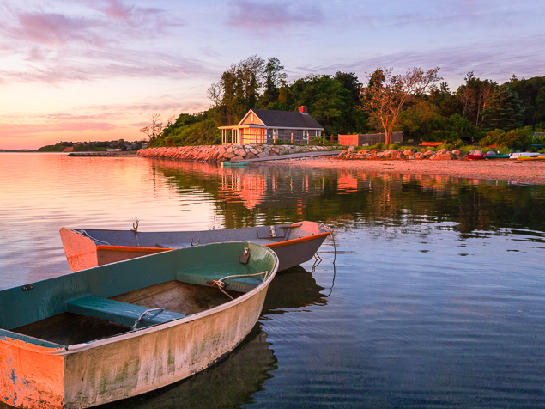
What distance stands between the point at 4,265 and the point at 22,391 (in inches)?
321

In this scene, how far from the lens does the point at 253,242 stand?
9.10 meters

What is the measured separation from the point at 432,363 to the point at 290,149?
67.4 metres

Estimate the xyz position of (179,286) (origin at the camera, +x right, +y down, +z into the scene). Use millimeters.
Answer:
(-1623, 1429, 8139)

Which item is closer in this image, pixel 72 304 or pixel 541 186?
pixel 72 304

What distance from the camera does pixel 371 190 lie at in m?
30.9

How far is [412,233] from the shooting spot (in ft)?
53.1

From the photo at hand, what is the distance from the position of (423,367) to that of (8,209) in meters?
21.4

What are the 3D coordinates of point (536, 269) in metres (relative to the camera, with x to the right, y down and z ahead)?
(6.12, 1.52, 11.44)

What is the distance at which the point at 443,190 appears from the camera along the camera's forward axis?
98.9 feet

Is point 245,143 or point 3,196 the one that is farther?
point 245,143

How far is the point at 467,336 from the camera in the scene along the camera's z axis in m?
7.36

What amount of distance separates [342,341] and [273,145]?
6648cm

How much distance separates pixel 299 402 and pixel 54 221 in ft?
52.6

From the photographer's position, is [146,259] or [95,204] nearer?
[146,259]

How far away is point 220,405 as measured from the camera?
537 cm

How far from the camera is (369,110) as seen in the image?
80993 mm

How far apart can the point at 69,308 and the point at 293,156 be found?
62.9 m

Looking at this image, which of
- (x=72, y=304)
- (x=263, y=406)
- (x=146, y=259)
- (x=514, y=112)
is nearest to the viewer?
(x=263, y=406)

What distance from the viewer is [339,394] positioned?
18.3 ft

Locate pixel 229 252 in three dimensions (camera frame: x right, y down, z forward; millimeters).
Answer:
(-845, 927, 9138)

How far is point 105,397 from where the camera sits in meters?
4.74

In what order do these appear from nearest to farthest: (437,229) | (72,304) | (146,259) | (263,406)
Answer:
(263,406), (72,304), (146,259), (437,229)
